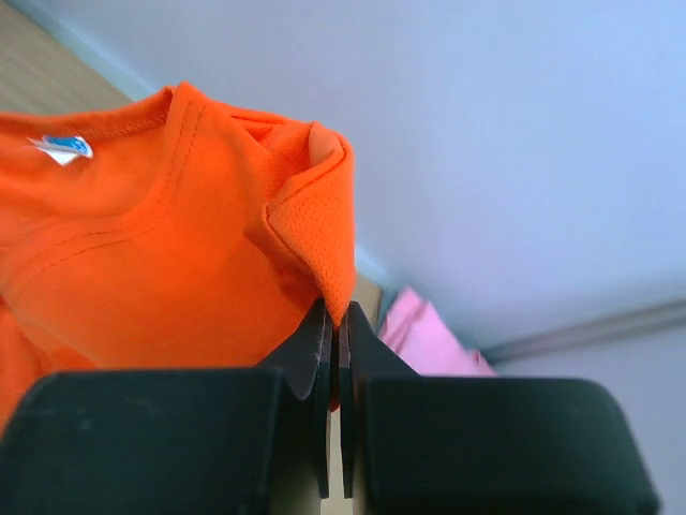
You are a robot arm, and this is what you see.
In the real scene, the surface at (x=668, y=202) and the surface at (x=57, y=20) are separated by 821 mm, point to point.
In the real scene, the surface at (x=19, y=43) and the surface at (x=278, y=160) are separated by 589 mm, point to point.
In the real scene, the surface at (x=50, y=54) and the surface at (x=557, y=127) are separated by 652 mm, point to point.
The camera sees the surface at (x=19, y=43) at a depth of 547 mm.
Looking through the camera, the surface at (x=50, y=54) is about 563 mm away.
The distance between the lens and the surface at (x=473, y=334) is 788 mm.
